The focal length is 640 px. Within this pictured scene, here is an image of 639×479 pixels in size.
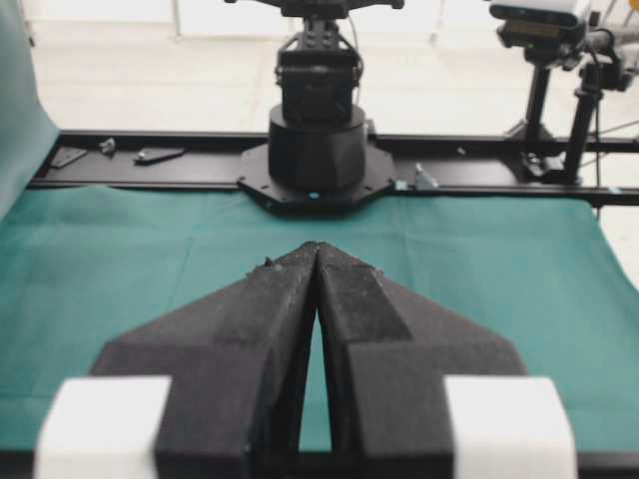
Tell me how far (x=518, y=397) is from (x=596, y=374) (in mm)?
505

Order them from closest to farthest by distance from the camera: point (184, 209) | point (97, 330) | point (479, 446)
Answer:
point (479, 446), point (97, 330), point (184, 209)

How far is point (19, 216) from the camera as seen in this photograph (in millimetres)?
643

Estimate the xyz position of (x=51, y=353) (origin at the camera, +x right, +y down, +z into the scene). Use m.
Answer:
(-0.194, 0.090, 0.480)

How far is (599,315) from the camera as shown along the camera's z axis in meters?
0.564

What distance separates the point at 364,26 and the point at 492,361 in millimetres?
3622

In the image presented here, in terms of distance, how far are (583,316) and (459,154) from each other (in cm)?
33.2

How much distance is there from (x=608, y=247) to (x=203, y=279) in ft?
1.352

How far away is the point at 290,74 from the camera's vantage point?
63.2 cm

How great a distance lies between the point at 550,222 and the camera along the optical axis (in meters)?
0.686

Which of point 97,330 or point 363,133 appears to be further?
point 363,133

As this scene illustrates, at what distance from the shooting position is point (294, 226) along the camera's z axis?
2.147 ft

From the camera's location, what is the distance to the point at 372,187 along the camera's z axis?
70.3 cm

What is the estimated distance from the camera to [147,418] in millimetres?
54

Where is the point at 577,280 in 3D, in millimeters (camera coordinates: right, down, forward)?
(256, 43, 602)

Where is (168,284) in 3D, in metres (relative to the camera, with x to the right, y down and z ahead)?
(-0.124, 0.044, 0.563)

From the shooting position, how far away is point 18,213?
64.7 centimetres

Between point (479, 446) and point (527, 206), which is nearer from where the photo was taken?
point (479, 446)

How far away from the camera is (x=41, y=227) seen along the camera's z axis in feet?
2.062

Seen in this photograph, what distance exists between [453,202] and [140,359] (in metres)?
0.680

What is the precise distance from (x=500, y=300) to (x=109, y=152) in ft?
1.631

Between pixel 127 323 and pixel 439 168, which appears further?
pixel 439 168

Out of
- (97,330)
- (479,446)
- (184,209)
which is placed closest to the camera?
(479,446)
